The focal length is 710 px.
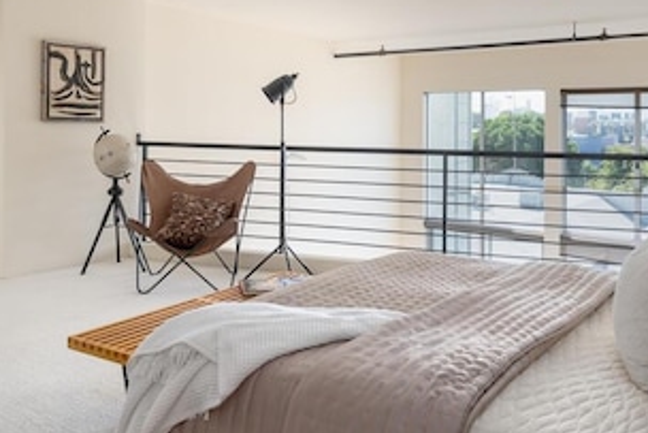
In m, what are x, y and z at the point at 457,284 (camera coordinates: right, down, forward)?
(0.43, 0.22, 2.29)

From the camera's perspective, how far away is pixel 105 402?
2733 millimetres

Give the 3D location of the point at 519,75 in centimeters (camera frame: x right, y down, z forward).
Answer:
(225, -162, 808)

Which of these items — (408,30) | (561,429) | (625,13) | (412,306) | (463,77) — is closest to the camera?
(561,429)

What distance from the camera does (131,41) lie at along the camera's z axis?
5.60 meters

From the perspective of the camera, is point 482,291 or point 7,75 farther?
point 7,75

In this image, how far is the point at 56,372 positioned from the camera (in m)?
3.08

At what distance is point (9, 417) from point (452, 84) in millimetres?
6966

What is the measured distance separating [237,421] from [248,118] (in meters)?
5.63

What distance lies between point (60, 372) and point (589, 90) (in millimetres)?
6393

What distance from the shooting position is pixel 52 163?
518cm

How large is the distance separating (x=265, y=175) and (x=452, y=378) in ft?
19.1

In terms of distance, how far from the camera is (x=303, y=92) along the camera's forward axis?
7.67m

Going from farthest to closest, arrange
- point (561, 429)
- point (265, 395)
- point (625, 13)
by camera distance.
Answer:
point (625, 13), point (265, 395), point (561, 429)

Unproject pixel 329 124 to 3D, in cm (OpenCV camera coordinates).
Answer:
(7, -105, 807)

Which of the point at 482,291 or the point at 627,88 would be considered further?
the point at 627,88

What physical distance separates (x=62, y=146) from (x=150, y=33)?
1.25 metres

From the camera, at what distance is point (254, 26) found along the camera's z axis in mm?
6934

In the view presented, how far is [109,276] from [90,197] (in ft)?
2.41

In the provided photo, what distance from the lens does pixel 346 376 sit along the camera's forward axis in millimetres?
1452

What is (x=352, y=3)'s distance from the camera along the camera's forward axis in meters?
5.79

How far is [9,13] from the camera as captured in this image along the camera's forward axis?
15.8ft
